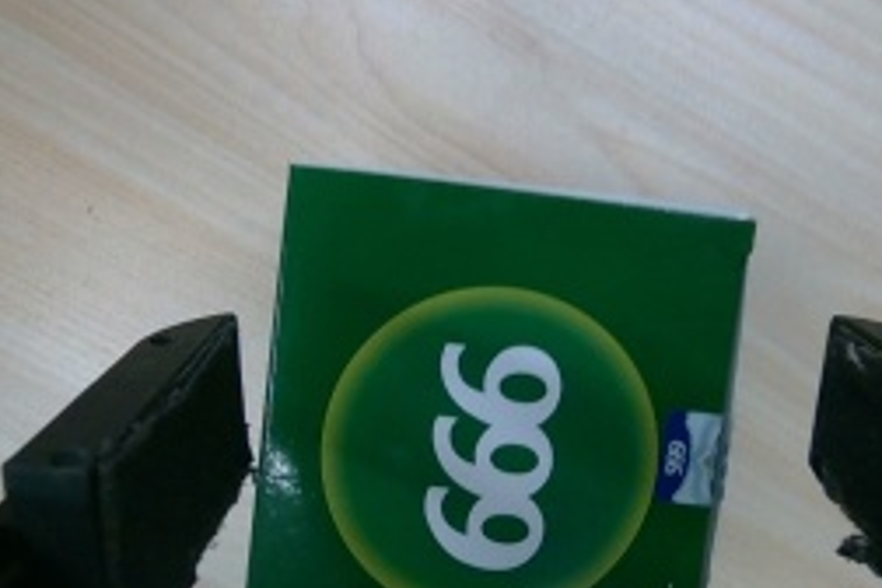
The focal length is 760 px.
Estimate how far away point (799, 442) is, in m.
0.202
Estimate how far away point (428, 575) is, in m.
0.120
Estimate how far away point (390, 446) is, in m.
0.119
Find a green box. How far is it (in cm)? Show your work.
Location: (491, 477)
Edges: (266, 424), (721, 475)
Span in pixels = sqrt((721 - 266)^2 + (475 - 424)^2) = 458 px
Actual span ≈ 7.3 cm
Distance = focal length * actual span / span in pixels = 760 * 7.3 / 458 = 12.1 cm
